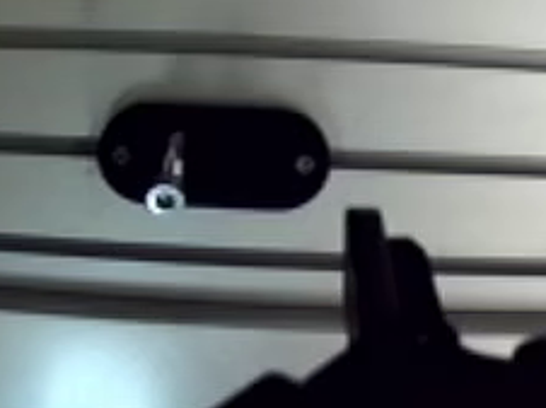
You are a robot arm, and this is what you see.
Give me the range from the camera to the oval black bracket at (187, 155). Roughly 40.3 centimeters.
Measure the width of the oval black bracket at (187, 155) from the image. roughly 4.5 centimeters
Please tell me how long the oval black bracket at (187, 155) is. 10.4 centimeters, roughly.
